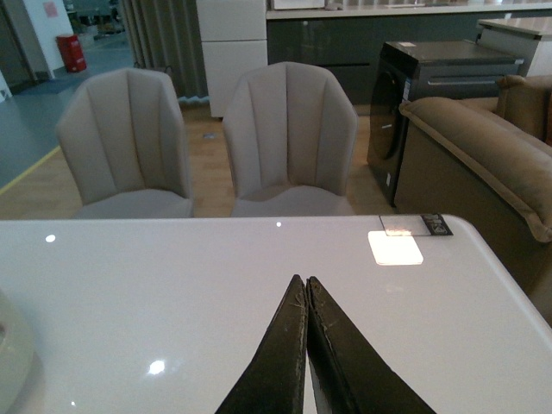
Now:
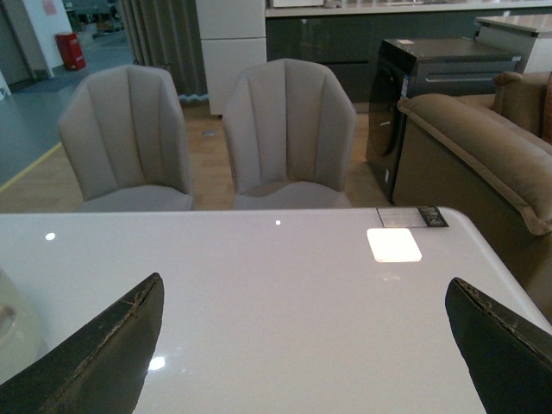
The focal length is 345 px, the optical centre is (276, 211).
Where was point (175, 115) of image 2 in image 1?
[175, 118]
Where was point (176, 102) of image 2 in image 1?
[175, 105]
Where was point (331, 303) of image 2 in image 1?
hidden
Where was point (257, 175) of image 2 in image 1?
[258, 179]
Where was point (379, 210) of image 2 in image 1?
[381, 218]
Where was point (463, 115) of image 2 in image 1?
[466, 118]
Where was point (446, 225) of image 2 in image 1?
[450, 233]
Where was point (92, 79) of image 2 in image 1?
[91, 82]
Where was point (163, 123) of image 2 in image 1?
[163, 127]
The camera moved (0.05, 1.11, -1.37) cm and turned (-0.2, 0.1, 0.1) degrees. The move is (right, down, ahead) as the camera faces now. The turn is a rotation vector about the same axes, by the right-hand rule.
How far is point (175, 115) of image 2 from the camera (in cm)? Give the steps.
In image 1: (175, 118)
Lens distortion: small
Corrected for the turn = (175, 118) rotated by (0.2, -0.1, -0.1) degrees = (174, 117)
Parallax in y = 117 - 115 = 2 px, too small to triangulate
Estimated depth ≈ 116.6 cm
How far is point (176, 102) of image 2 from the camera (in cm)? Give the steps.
In image 1: (175, 105)
Lens distortion: small
Corrected for the turn = (175, 105) rotated by (0.2, -0.1, -0.1) degrees = (174, 104)
Parallax in x = 174 - 176 = -2 px, too small to triangulate
Estimated depth ≈ 116.9 cm
